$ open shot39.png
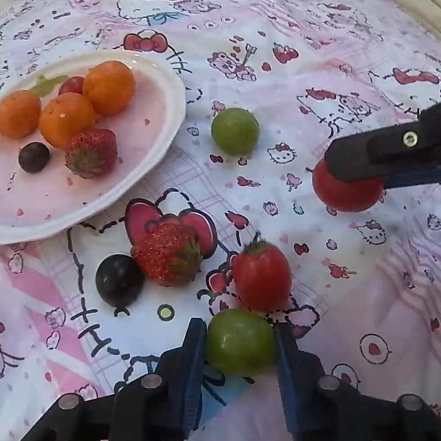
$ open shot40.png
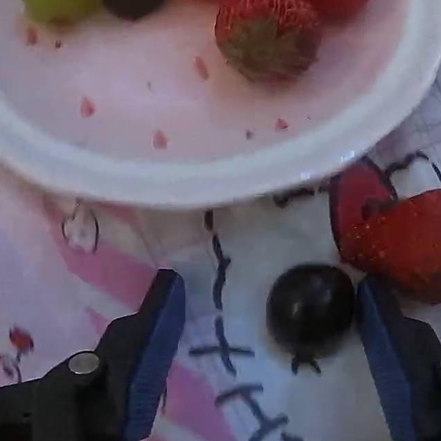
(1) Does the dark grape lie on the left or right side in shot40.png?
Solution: right
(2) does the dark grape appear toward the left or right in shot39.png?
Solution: left
